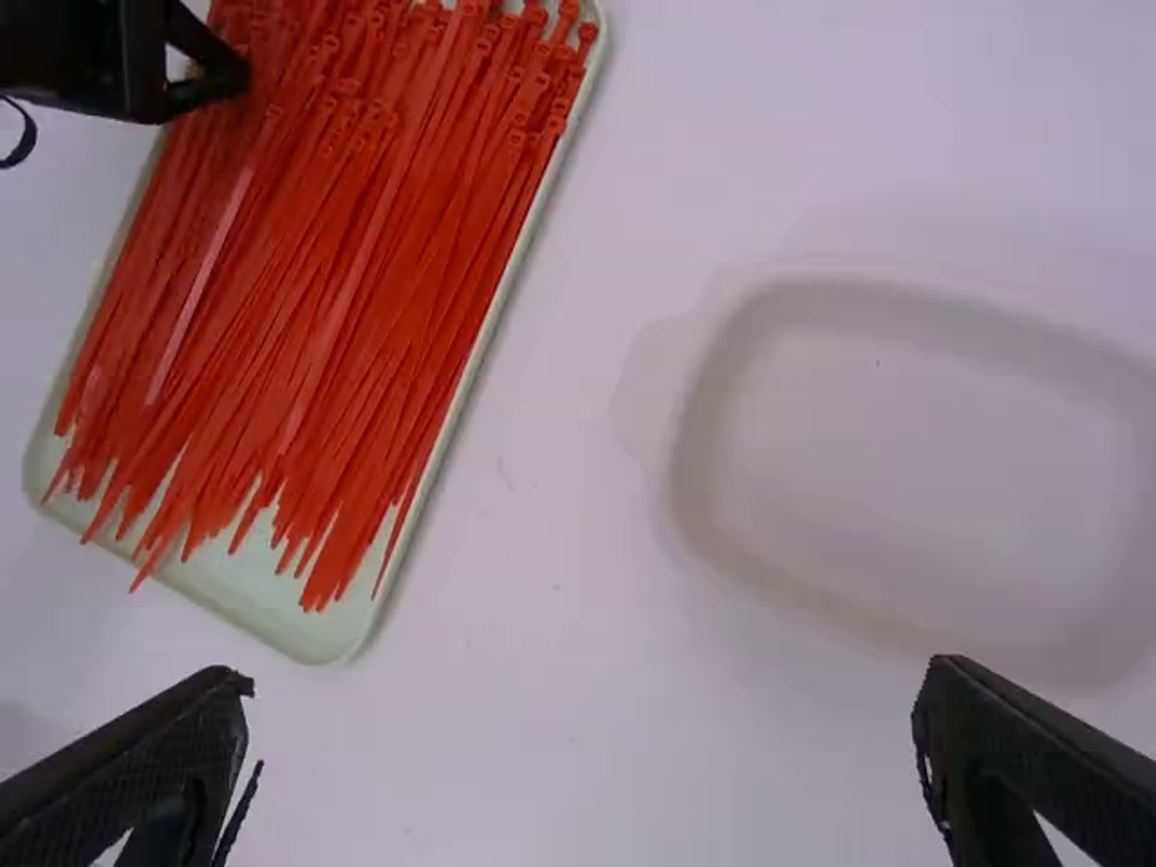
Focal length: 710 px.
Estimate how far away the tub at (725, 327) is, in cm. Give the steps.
True span ≈ 13.9 cm
Edges: (885, 640), (977, 300)
Span in the image = √((977 - 885)² + (640 - 300)²) = 352 px
Distance from the camera = focal length · true span / span in the image = 710 · 13.9 / 352 = 28.0 cm
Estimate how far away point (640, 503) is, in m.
0.33
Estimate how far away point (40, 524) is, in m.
0.42
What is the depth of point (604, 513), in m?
0.33
